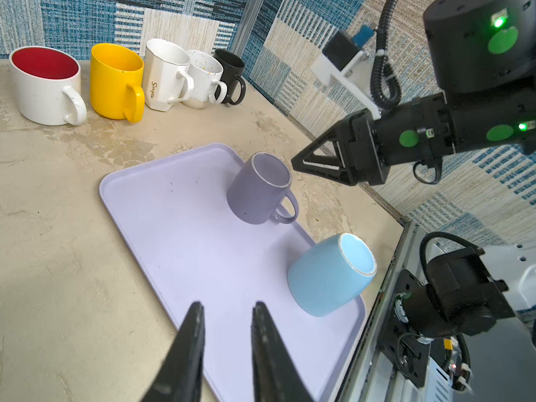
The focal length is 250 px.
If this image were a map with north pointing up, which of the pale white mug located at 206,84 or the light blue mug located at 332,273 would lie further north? The pale white mug.
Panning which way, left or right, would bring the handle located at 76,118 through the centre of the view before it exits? Left.
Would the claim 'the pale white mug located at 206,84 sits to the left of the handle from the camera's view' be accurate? No.
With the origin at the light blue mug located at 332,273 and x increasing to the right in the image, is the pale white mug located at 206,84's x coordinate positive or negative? Negative.
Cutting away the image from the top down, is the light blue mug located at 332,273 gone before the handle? No.
